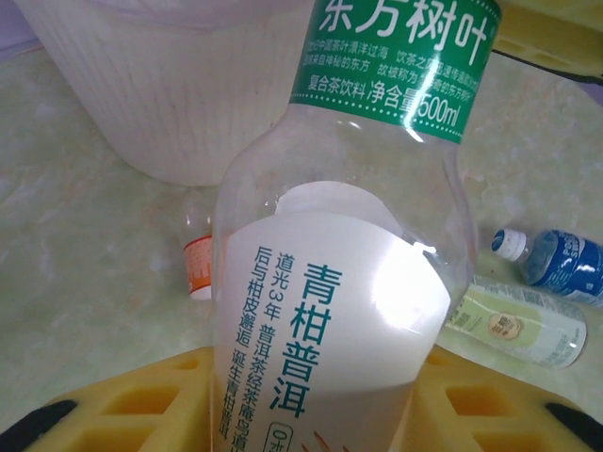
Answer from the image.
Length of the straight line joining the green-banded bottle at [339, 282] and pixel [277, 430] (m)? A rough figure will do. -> Looks like 0.03 m.
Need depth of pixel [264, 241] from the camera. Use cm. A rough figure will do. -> Depth: 7 cm.
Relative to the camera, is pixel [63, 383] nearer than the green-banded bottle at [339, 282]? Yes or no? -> No
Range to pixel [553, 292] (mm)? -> About 368 mm.
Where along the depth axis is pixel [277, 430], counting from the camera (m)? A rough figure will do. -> 0.07 m or so.
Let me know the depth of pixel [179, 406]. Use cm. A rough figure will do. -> Roughly 6 cm from the viewpoint.
